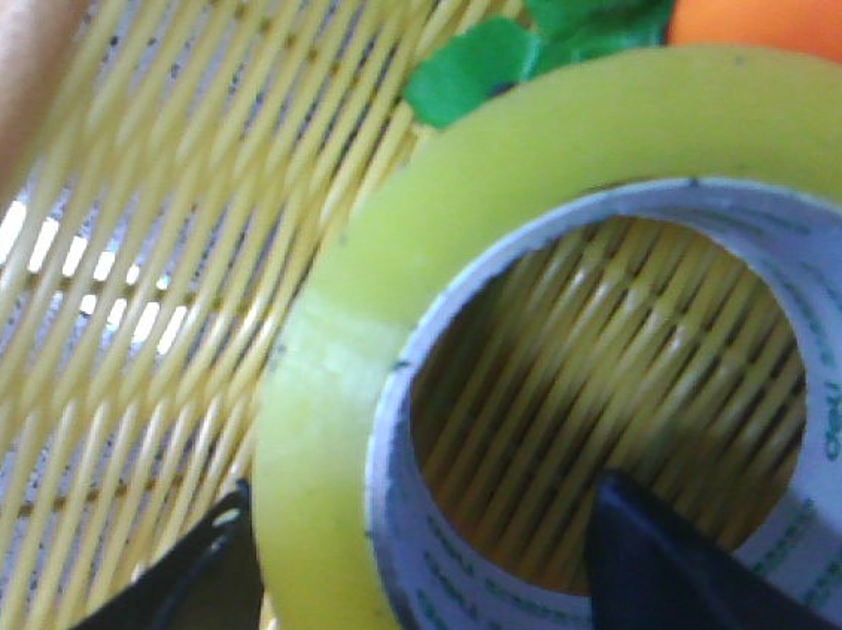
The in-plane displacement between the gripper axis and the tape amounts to 0.04m right and 0.06m up.
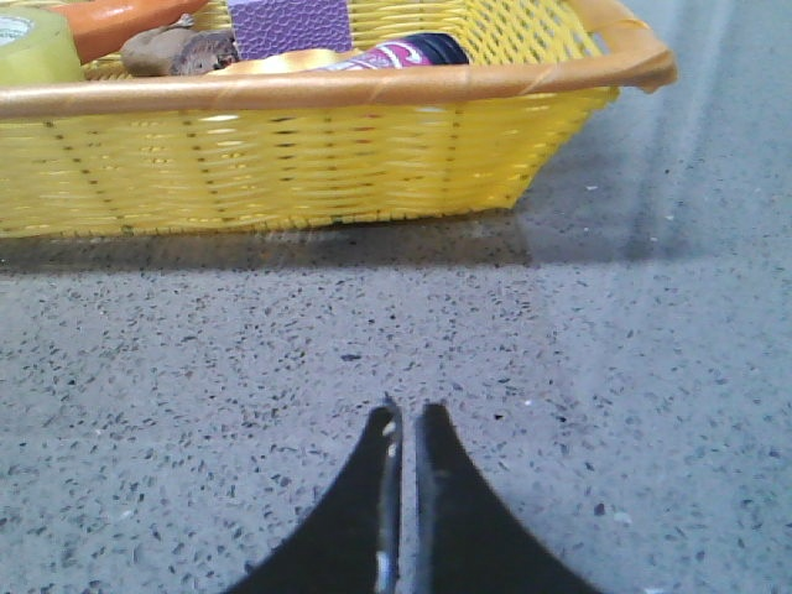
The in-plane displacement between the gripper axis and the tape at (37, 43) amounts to 0.17m left and 0.08m up.
